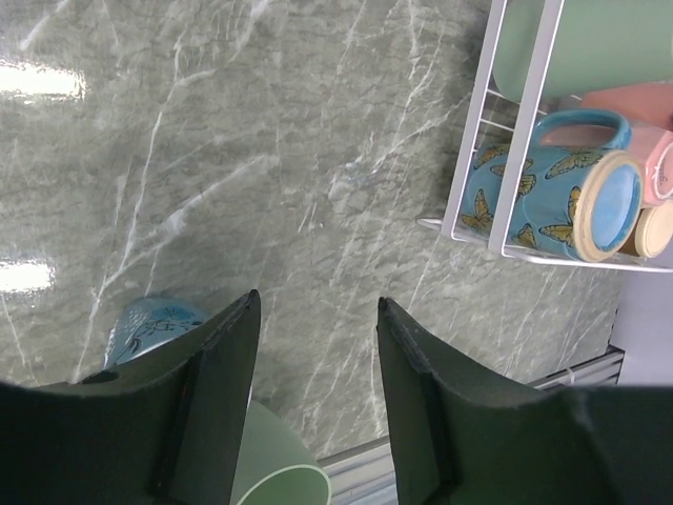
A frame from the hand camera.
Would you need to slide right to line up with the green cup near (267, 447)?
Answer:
No.
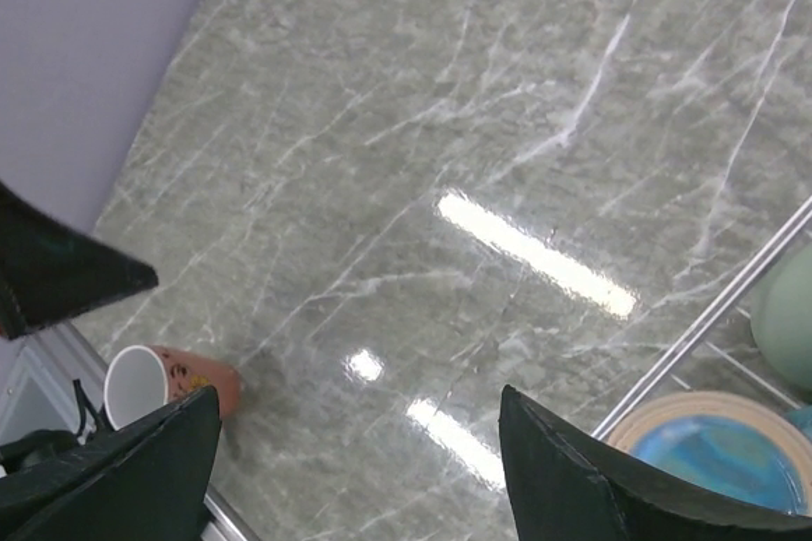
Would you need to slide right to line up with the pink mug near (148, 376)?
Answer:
No.
